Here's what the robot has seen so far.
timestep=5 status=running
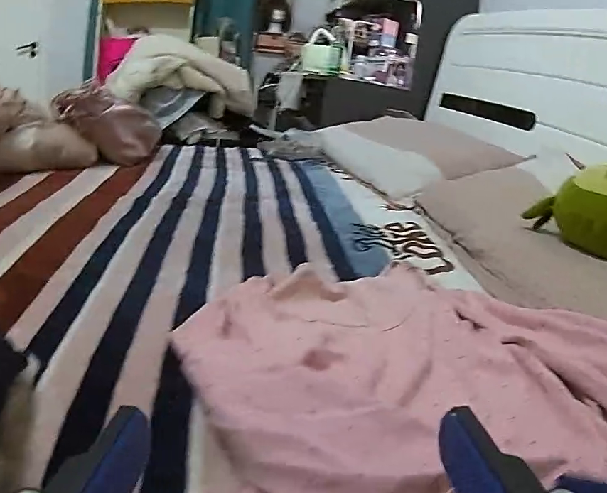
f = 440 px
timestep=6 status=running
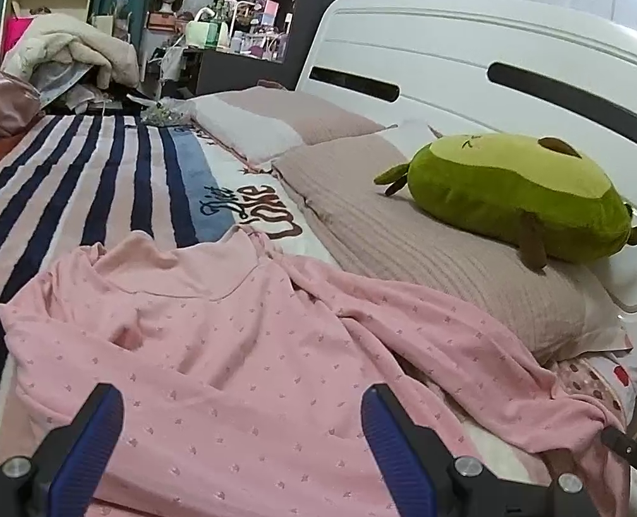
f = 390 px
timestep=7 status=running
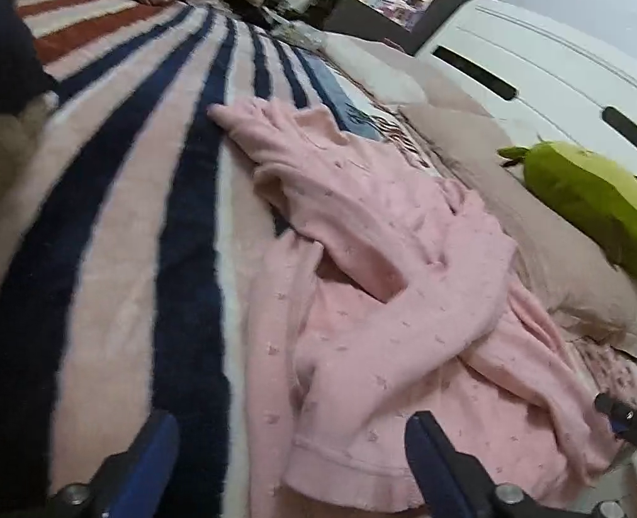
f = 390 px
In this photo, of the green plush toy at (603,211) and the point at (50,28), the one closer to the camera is the point at (50,28).
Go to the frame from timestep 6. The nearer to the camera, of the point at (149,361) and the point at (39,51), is the point at (149,361).
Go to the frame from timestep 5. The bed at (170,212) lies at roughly 30.4 inches from the camera.
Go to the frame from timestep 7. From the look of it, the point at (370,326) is 7.1 inches from the camera.
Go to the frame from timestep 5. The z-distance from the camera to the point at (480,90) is 50.8 inches.
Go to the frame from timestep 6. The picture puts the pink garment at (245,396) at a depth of 11.4 inches.
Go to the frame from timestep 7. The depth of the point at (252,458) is 5.2 inches.
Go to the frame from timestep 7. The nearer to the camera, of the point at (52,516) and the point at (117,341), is the point at (52,516).
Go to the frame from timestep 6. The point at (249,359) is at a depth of 12.8 inches.
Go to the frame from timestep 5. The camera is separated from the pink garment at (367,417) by 12.6 inches.
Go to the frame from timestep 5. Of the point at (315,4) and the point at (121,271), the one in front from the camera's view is the point at (121,271).
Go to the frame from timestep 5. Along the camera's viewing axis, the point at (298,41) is 111.4 inches out.
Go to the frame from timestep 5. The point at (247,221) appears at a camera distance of 30.5 inches.
